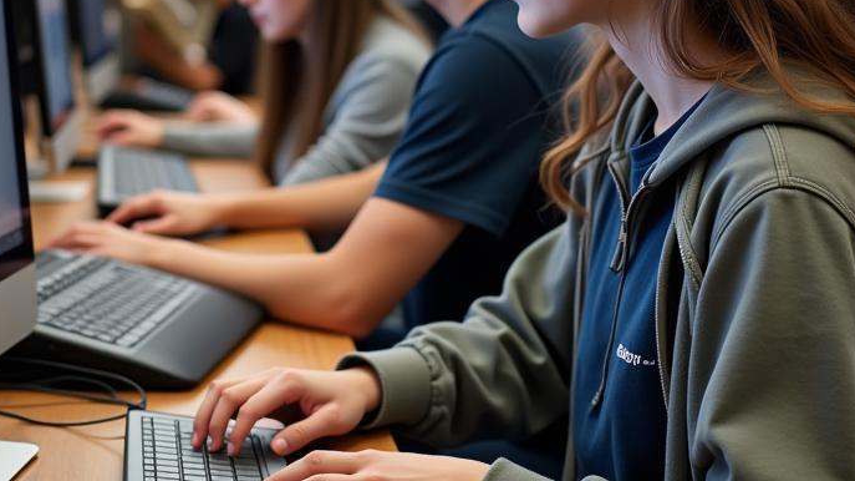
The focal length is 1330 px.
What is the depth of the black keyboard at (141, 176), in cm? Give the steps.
Edge pixels: (95, 199), (194, 174)
Actual size ≈ 17.2 cm
Size in pixels = √((194 − 95)² + (199 − 174)²) = 102 px
Distance from the camera = focal length × actual size ÷ size in pixels = 1330 × 17.2 ÷ 102 = 224.3 cm
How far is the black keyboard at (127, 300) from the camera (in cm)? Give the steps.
Edge pixels: (37, 267), (198, 294)
Actual size ≈ 16.5 cm
Size in pixels = √((198 − 37)² + (294 − 267)²) = 163 px
Distance from the camera = focal length × actual size ÷ size in pixels = 1330 × 16.5 ÷ 163 = 134.6 cm
